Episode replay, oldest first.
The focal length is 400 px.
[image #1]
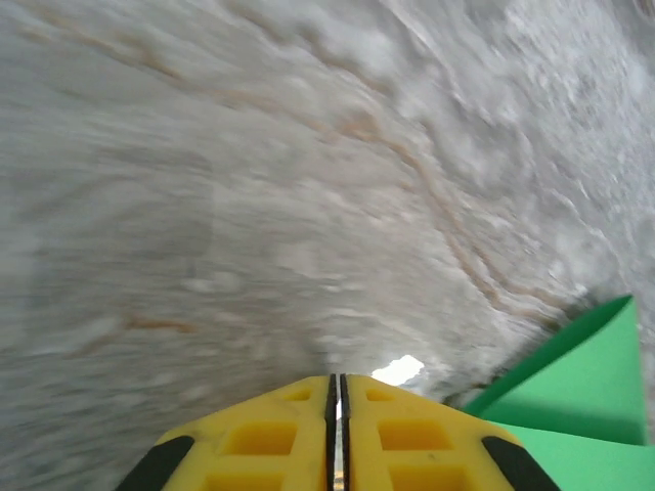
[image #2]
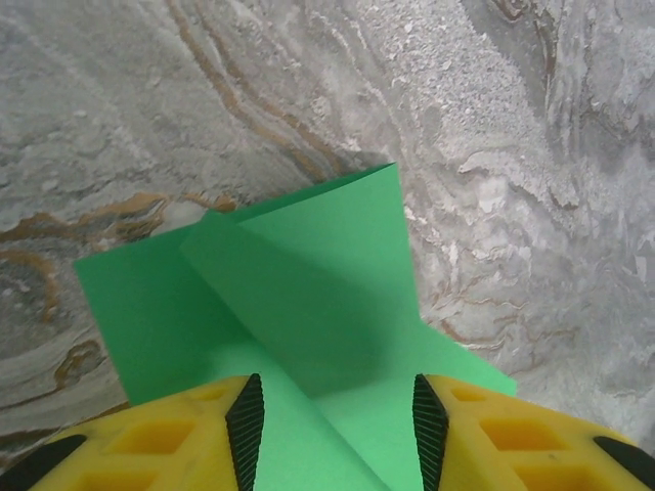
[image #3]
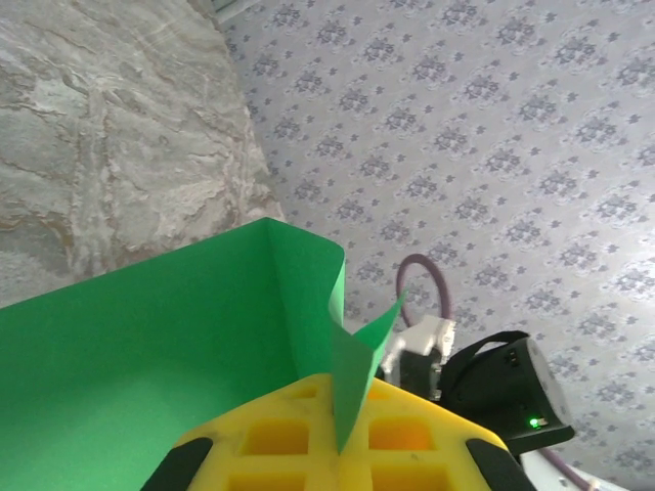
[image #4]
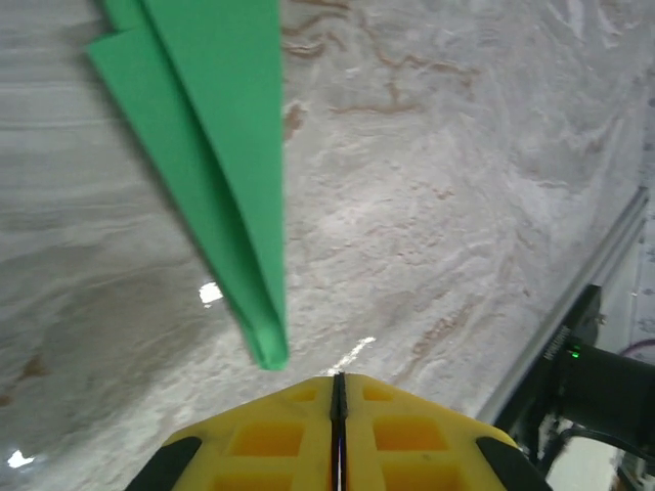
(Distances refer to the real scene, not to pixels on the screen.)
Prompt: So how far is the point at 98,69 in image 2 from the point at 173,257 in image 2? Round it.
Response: About 4 cm.

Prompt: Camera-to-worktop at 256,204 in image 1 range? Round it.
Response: Maybe 9 cm.

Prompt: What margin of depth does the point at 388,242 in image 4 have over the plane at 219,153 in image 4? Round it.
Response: Approximately 6 cm.

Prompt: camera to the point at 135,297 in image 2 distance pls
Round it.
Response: Maybe 9 cm.

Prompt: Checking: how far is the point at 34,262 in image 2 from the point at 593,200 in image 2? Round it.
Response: Straight line: 28 cm.

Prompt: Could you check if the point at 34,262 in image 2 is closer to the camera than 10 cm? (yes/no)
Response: Yes.

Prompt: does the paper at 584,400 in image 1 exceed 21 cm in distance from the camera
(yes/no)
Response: No.

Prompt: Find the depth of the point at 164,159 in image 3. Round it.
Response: 45 cm.

